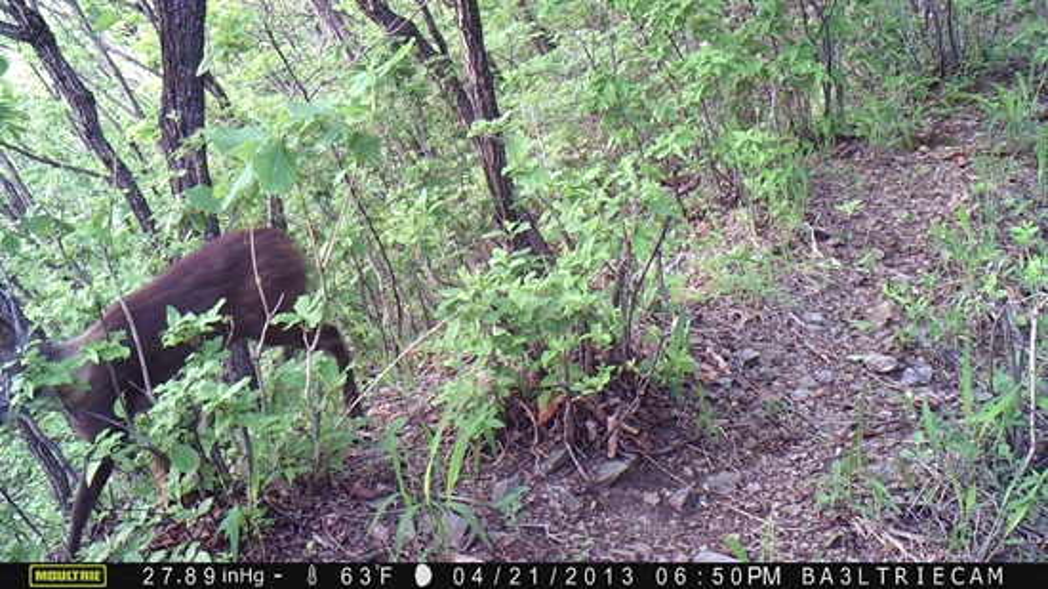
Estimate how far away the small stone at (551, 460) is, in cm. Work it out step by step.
Endpoints: (538, 476), (567, 448)
Actual size ≈ 15.9 cm
Apparent size = sqrt((567 - 538)^2 + (476 - 448)^2) = 40 px
Focal length ≈ 860 px
Distance from the camera = focal length * actual size / apparent size = 860 * 15.9 / 40 = 341.9 cm
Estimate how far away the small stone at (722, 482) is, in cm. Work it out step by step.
Endpoints: (704, 482), (741, 481)
Actual size ≈ 14.3 cm
Apparent size = sqrt((741 - 704)^2 + (482 - 481)^2) = 37 px
Distance from the camera = focal length * actual size / apparent size = 860 * 14.3 / 37 = 332.4 cm
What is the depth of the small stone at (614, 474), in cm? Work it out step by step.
Endpoints: (594, 484), (631, 459)
Actual size ≈ 17.1 cm
Apparent size = sqrt((631 - 594)^2 + (484 - 459)^2) = 45 px
Distance from the camera = focal length * actual size / apparent size = 860 * 17.1 / 45 = 326.8 cm
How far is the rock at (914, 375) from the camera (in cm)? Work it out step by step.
Endpoints: (901, 373), (933, 373)
Actual size ≈ 14.3 cm
Apparent size = 933 - 901 = 32 px
Distance from the camera = focal length * actual size / apparent size = 860 * 14.3 / 32 = 384.3 cm
